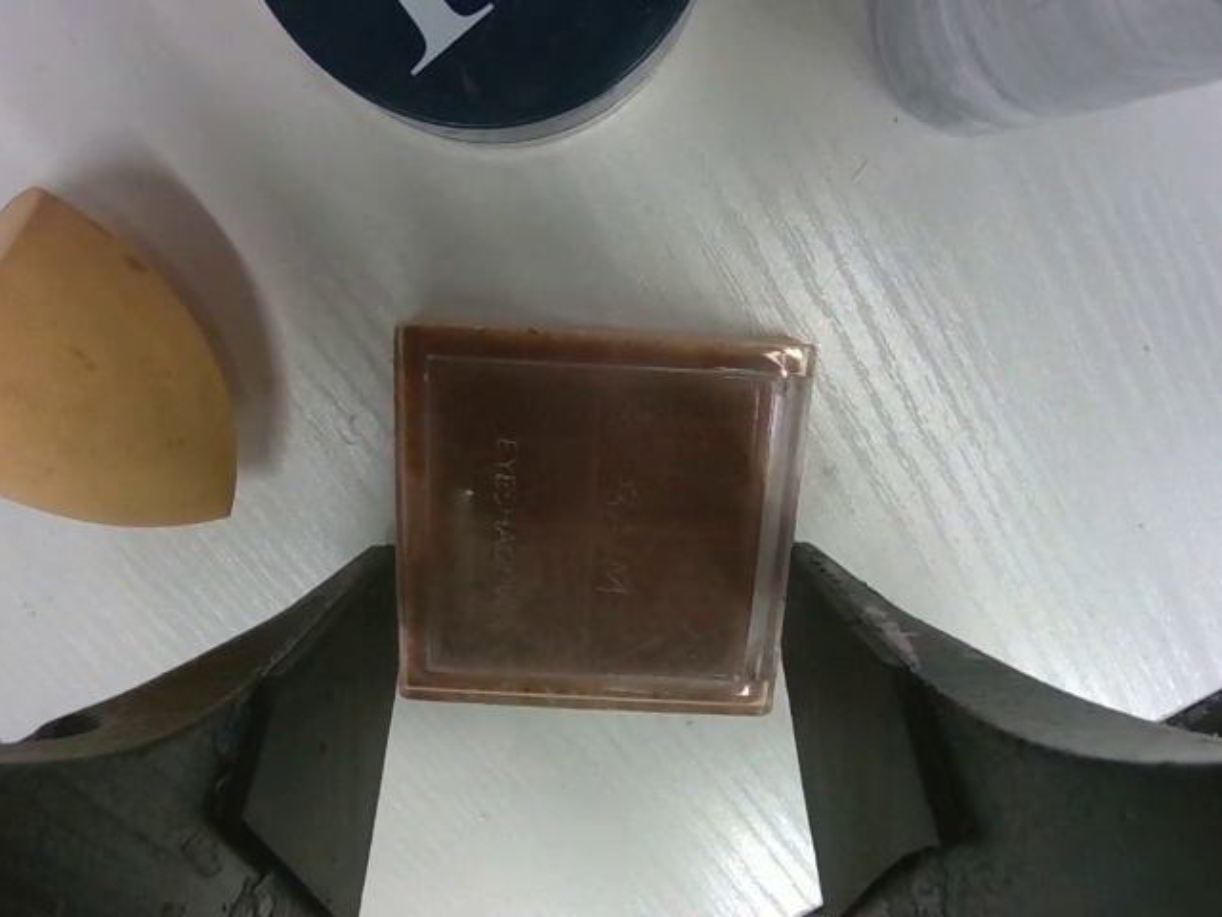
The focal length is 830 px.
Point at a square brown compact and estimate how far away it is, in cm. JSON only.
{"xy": [600, 444], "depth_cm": 13.4}
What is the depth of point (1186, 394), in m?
0.14
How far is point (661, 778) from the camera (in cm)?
16.5
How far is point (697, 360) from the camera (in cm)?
13.2
